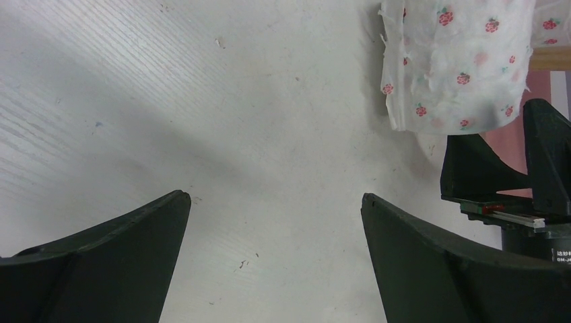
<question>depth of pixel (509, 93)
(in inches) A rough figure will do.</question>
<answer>Roughly 9 in from the viewpoint.</answer>
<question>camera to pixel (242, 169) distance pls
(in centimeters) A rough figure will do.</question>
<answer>Looks like 24 cm.</answer>
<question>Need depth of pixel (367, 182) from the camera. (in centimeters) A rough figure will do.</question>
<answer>Pixel (367, 182) sits about 34 cm away.</answer>
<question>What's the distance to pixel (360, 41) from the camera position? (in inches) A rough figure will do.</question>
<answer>Its depth is about 11 in.</answer>
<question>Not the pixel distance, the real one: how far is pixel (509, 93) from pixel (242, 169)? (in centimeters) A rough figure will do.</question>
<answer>Approximately 23 cm.</answer>
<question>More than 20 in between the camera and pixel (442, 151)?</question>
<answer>no</answer>
